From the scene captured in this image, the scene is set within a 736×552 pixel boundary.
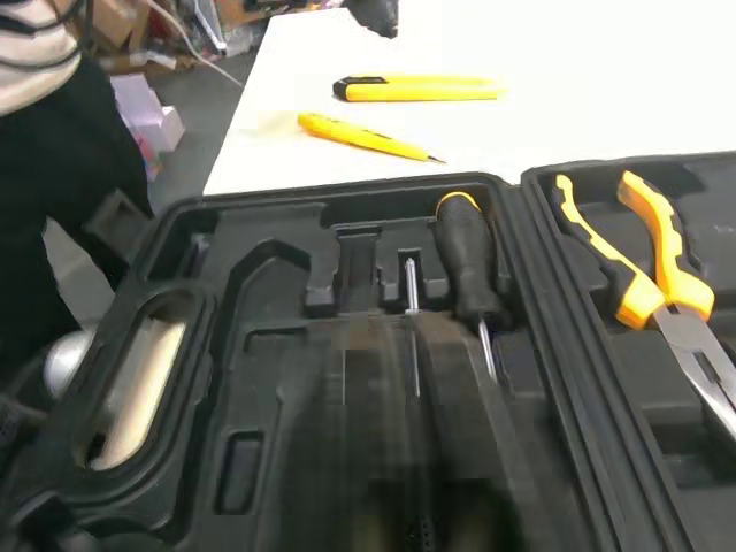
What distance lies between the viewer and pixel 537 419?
0.507 ft

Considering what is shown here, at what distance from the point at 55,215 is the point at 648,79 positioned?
42.4 centimetres

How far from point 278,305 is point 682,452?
17.0 cm

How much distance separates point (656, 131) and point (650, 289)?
0.19 m

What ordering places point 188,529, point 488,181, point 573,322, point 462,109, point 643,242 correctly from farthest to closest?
point 462,109 > point 488,181 > point 643,242 > point 573,322 > point 188,529

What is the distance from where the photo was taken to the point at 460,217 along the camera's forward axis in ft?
0.73

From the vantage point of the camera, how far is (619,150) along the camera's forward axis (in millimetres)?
299

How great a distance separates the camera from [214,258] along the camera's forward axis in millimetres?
233

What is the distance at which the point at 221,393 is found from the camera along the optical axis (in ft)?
0.62

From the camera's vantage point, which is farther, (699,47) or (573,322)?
(699,47)

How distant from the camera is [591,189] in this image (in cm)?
23.9

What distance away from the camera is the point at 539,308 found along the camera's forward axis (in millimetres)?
178

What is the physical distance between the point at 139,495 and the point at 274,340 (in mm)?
80

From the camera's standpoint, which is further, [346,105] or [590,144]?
[346,105]

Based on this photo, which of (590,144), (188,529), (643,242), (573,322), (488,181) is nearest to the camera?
(188,529)

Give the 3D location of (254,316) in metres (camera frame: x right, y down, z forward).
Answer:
(-0.054, 0.019, 0.216)

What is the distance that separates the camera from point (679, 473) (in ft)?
0.47

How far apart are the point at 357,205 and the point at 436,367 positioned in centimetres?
19.4

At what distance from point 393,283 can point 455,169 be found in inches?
5.15

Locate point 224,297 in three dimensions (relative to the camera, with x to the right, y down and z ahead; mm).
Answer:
(-68, 9, 215)

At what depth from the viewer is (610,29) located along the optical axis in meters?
0.46

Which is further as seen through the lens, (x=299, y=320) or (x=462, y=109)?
(x=462, y=109)

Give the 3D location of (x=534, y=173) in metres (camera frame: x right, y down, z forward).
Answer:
(0.089, -0.056, 0.240)
